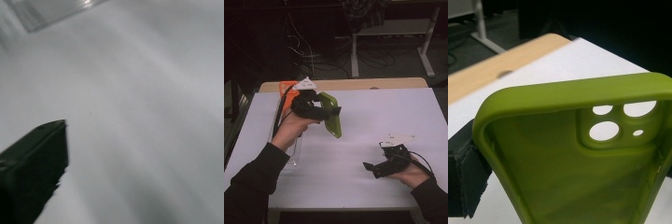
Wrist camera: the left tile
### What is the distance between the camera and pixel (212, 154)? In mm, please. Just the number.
143

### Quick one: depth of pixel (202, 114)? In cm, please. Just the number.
16.4

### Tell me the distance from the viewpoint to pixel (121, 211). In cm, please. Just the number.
13.7

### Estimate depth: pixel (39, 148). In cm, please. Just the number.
7.3

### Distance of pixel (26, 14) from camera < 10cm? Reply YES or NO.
NO

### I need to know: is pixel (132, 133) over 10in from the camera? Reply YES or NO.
NO

